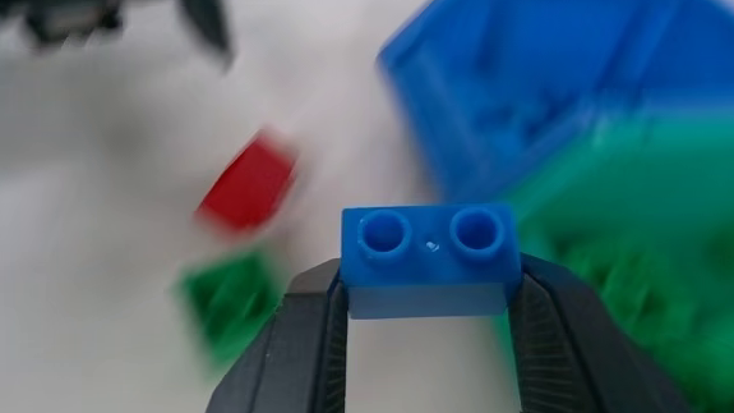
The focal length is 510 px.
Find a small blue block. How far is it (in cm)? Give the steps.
Pixel: (429, 261)
Opposite edges: (341, 263), (519, 258)
Size in pixels = √((519 − 341)² + (263 − 258)²) = 178 px
True size ≈ 3.2 cm
Depth = focal length × true size ÷ size in pixels = 510 × 3.2 ÷ 178 = 9.2 cm
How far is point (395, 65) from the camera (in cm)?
24.1
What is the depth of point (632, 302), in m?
0.174
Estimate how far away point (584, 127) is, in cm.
15.3
